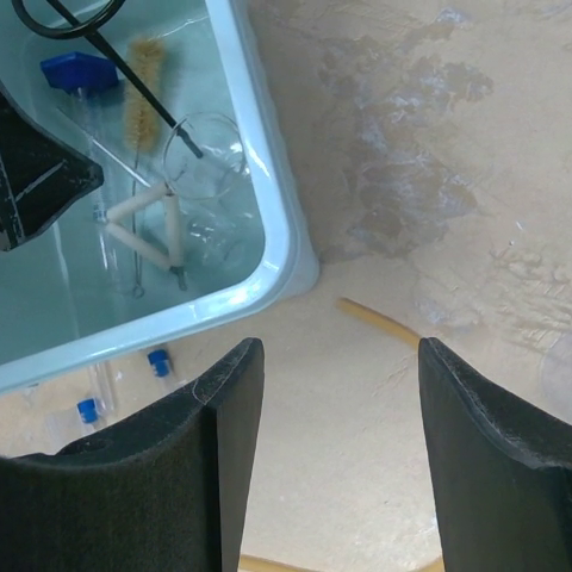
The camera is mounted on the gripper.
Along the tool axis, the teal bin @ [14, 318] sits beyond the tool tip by 4 inches.
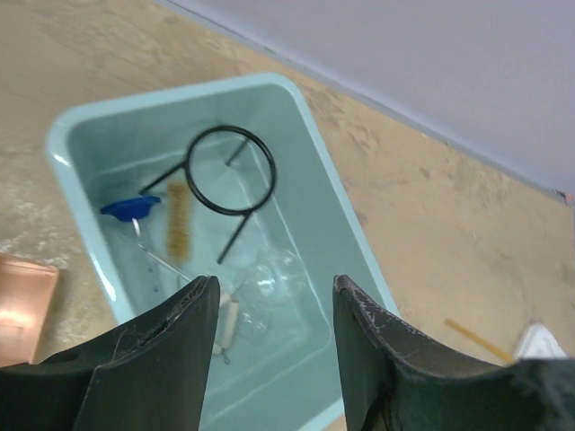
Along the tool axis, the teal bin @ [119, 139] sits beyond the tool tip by 7 inches.
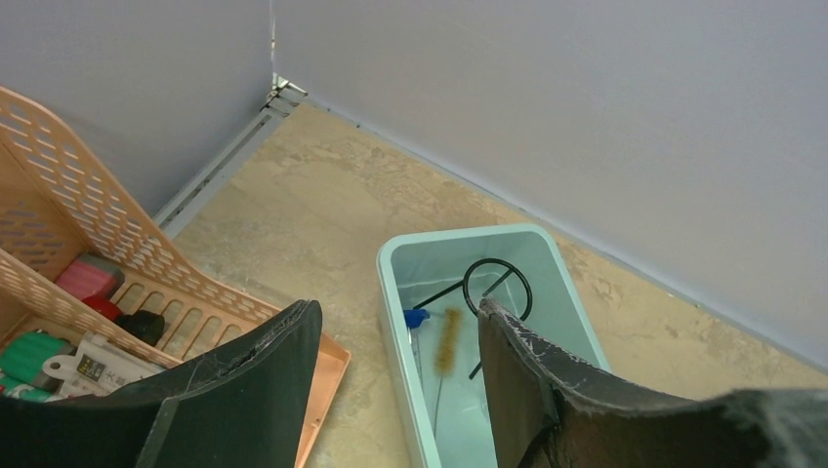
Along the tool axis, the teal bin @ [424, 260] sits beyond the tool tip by 9 inches.
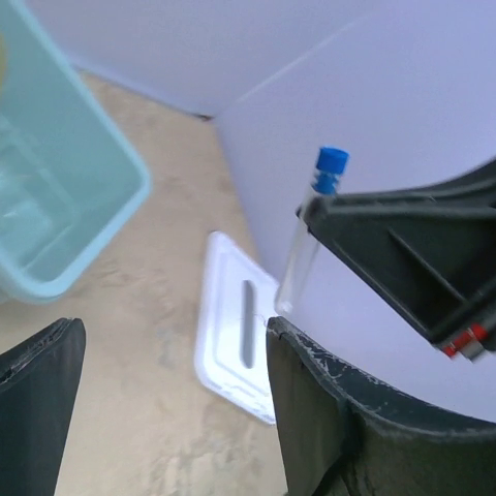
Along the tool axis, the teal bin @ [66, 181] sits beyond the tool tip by 12 inches.
